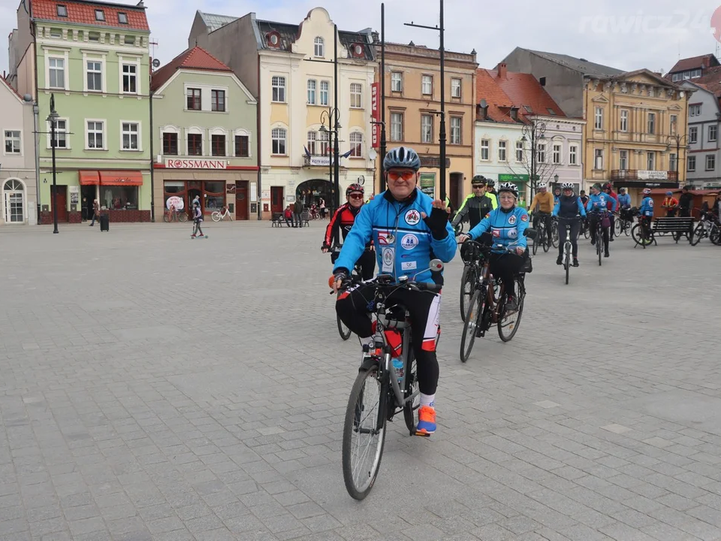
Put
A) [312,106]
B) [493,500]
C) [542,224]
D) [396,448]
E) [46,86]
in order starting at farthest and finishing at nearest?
[312,106] → [46,86] → [542,224] → [396,448] → [493,500]

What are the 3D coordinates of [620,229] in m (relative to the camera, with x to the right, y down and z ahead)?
(9.98, -1.57, 29.77)

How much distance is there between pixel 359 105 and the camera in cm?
5666

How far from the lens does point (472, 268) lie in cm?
874

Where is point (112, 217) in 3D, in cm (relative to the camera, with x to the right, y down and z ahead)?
(-1578, -337, 4914)

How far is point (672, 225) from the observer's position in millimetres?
24364

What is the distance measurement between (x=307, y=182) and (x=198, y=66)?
10988mm

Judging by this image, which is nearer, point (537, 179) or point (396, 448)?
point (396, 448)

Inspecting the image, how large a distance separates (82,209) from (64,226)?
528 centimetres

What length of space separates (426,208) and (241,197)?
49.6m

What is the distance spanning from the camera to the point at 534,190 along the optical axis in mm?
55210

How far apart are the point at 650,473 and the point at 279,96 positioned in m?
51.7

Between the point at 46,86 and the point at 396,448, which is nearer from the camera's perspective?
the point at 396,448

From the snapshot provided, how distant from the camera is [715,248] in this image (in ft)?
75.3

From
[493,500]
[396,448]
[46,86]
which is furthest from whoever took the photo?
[46,86]

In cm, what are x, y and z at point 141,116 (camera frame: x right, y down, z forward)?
(-1410, -989, 4978)

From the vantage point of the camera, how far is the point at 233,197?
2078 inches

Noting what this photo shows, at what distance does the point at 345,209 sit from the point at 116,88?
43963 mm

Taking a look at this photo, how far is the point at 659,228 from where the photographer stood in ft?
79.6

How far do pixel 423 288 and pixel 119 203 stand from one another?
157 ft

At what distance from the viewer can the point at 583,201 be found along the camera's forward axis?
18255mm

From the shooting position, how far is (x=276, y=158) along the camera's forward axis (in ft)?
177

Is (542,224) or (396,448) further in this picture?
(542,224)
